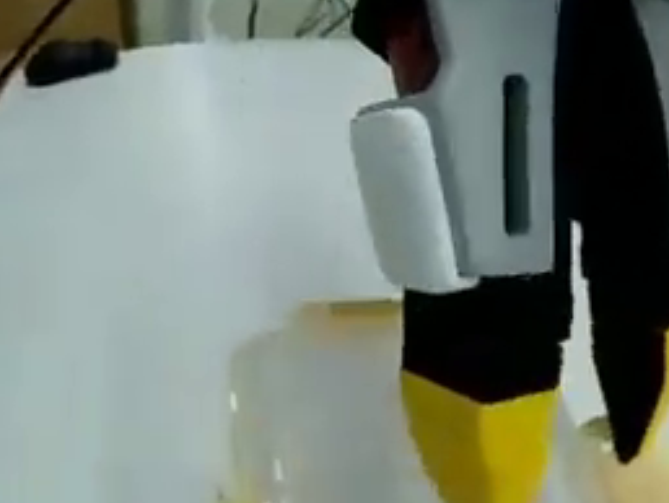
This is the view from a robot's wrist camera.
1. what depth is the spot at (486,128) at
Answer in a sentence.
That's 8.4 cm.
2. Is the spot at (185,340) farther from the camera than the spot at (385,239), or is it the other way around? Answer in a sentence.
The spot at (185,340) is more distant.
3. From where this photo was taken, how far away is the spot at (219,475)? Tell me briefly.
20.7 cm, roughly.
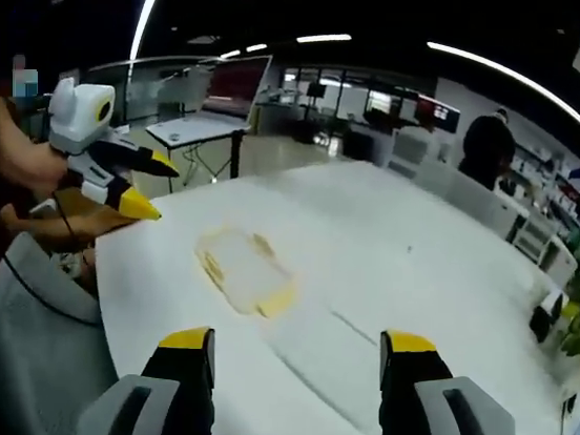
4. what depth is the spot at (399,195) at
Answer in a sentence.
That's 76.5 cm.
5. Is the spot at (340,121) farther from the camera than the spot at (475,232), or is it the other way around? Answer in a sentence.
The spot at (340,121) is more distant.
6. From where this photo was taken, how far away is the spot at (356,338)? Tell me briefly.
26.1 cm, roughly.
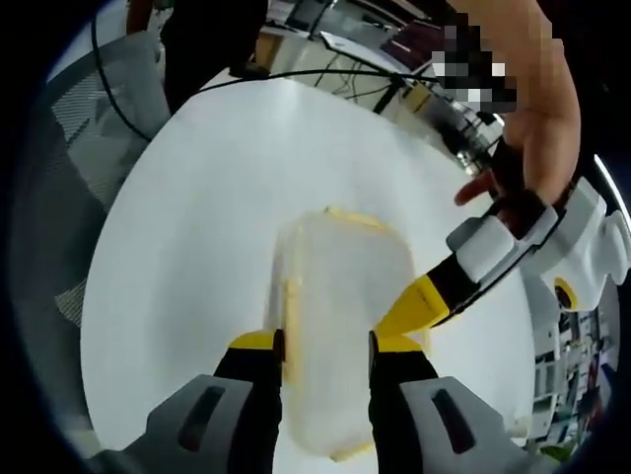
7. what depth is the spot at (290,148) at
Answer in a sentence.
That's 28.4 cm.
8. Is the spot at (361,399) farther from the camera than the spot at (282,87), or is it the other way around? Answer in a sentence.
The spot at (282,87) is more distant.
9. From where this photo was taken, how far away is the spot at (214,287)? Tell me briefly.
16.1 cm, roughly.
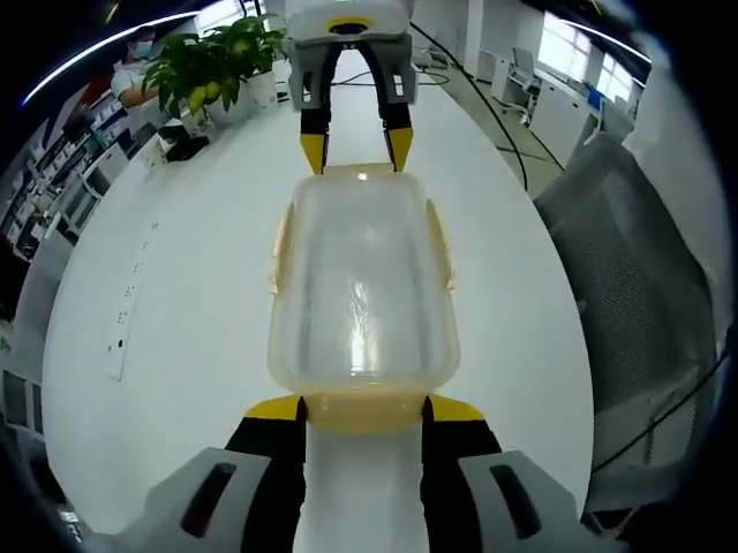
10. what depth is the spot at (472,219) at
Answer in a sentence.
That's 26.4 cm.
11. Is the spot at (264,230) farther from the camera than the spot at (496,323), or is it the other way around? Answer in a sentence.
The spot at (264,230) is more distant.
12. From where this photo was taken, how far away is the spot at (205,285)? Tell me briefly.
23.7 cm, roughly.
